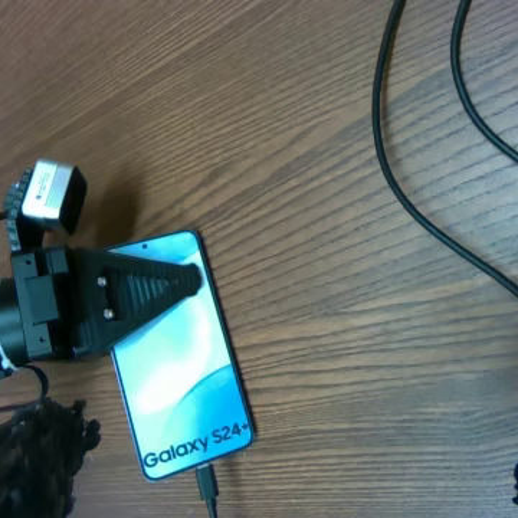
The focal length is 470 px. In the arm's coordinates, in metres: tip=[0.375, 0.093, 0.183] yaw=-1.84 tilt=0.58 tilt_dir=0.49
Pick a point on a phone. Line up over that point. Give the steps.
Phone: at (190, 425)
Spot straight below the gripper: (445, 312)
Error right in the image ≈ -0.162 m
Error up in the image ≈ -0.083 m
Image right, in the arm's axes = (cos(yaw), sin(yaw)) = (cos(-1.84), sin(-1.84)) = (-0.266, -0.964)
Image up, in the arm's axes = (-sin(yaw), cos(yaw)) = (0.964, -0.266)
Move = error right · image right + error up · image up = -0.162 · (-0.266, -0.964) + (-0.083) · (0.964, -0.266) = (-0.037, 0.178) m
Target = tip + move = (0.375, 0.093) + (-0.037, 0.178) = (0.338, 0.271) m
Distance to move = √((-0.037)² + 0.178²) = 0.182 m
Lined up before the move (within 0.02 m)? 0.182 ≥ 0.02, so no
